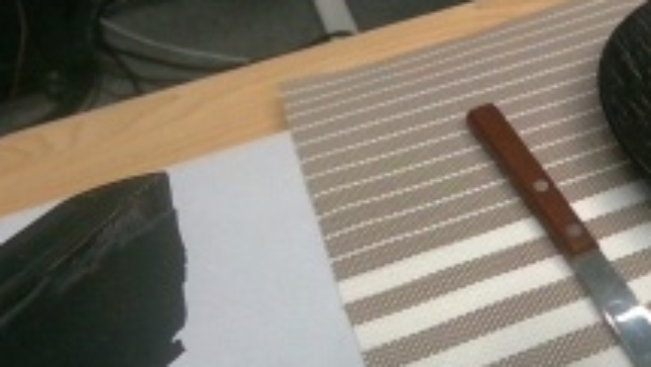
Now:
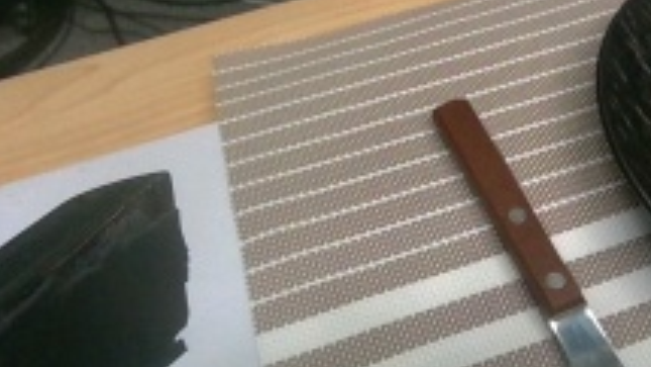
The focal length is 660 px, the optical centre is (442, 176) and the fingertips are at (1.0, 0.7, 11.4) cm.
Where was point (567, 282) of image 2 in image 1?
[584, 232]
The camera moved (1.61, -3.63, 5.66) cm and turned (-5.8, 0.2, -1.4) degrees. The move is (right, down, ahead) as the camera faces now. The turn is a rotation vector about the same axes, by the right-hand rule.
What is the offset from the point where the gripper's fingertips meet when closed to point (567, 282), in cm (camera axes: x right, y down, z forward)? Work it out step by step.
Same point in image 1: (584, 232)
Lens distortion: small
With the camera's turn undone = (584, 232) rotated by (5.8, -0.2, 1.4) degrees = (580, 168)
Shift in y = 168 - 282 = -114 px
Pixels from centre = 168 - 176 = -8 px
Depth = (focal length · move down - pixels from centre · move ahead) / shift = (660 · (-3.63) - (-8) · 5.66) / (-114) = (-2395.8 - (-45.28)) / (-114) = -2350.52 / (-114) = 20.6 cm
Right of the camera = (x - centre x) · depth / focal length = (567 - 442) · 20.6 / 660 = 3.9 cm
Down from the camera = (y - centre y) · depth / focal length = (282 - 176) · 20.6 / 660 = 3.3 cm
Offset = (right, down, depth) - fingertips = (3.9, 3.3, 20.6) - (1.0, 0.7, 11.4) = (2.9, 2.6, 9.2) cm
Would the fingertips close on that exact spot? no
